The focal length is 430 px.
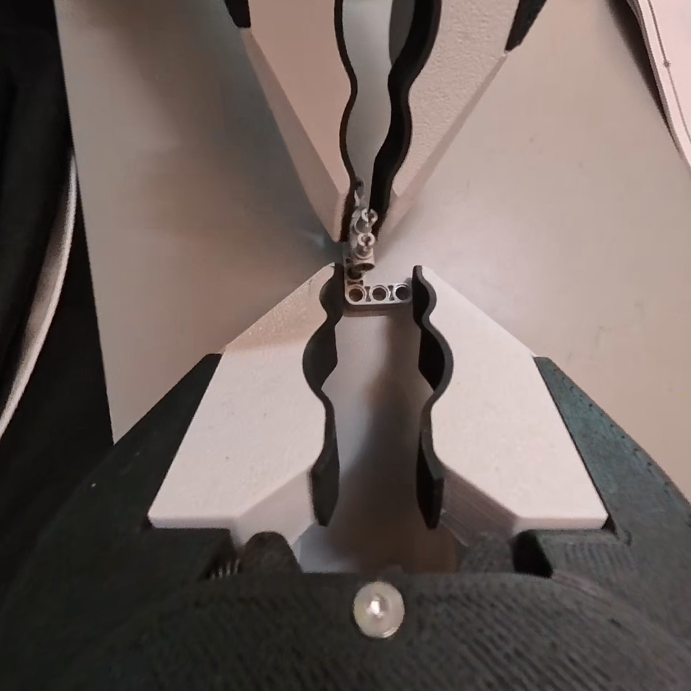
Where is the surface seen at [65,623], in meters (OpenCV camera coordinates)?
(-0.033, 0.033, 0.058)

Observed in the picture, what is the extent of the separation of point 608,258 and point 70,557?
0.180 meters

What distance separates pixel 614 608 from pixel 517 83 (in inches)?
7.63

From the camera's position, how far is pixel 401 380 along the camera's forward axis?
0.148 metres

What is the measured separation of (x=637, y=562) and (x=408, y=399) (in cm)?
9.2

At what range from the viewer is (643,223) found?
0.530ft

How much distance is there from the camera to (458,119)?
10.7cm

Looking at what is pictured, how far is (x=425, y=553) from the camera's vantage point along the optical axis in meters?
0.139

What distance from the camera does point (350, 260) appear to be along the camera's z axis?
0.150 meters

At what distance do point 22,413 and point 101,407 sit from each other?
0.030 m

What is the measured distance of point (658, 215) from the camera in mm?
162

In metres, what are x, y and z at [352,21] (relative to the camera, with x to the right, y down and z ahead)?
(0.004, -0.143, 0.176)

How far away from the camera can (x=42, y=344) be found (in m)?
0.196

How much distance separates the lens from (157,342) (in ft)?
0.489

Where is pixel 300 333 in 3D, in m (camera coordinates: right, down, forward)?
(-0.010, -0.004, 0.101)

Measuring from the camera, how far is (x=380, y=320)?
15.2 centimetres

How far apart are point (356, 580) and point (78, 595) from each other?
0.116ft
